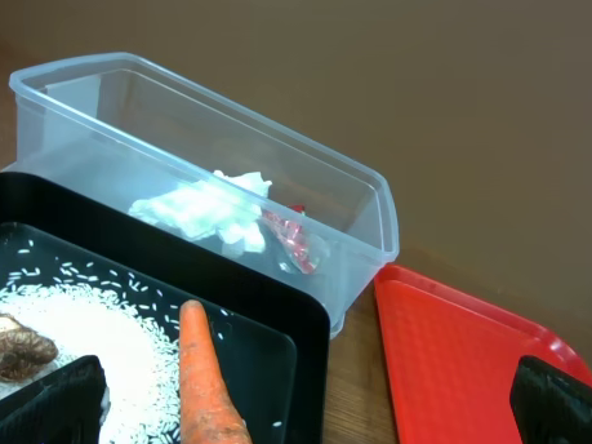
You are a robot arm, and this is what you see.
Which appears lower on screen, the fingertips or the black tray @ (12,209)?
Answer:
the fingertips
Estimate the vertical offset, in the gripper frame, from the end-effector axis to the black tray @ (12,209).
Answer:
2.1 inches down
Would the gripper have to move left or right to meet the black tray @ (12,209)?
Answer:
left
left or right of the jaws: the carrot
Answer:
left
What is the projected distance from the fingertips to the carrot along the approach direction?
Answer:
2.9 inches
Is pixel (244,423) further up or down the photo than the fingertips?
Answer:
down
